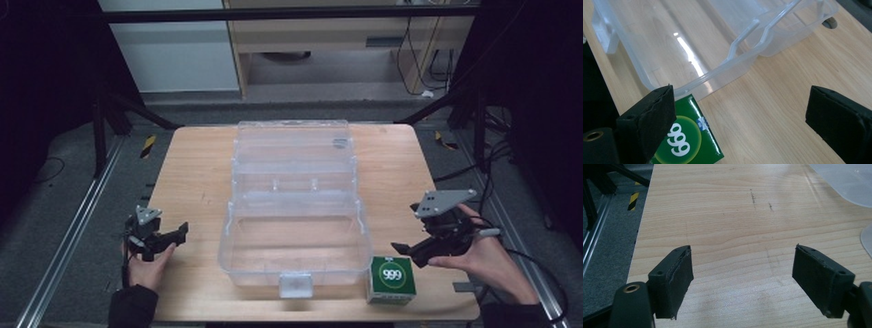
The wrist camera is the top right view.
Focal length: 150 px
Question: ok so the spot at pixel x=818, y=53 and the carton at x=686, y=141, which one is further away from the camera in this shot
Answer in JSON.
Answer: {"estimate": "spot at pixel x=818, y=53"}

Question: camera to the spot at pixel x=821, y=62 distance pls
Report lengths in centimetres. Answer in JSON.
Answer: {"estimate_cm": 34.0}

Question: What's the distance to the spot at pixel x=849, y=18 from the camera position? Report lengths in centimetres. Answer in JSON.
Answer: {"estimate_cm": 41.5}

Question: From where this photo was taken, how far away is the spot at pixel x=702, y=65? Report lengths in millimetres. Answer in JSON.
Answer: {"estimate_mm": 293}

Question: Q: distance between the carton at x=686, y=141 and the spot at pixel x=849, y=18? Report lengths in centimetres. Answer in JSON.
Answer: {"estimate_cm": 52.4}

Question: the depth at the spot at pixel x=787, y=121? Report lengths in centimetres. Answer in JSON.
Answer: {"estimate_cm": 27.6}

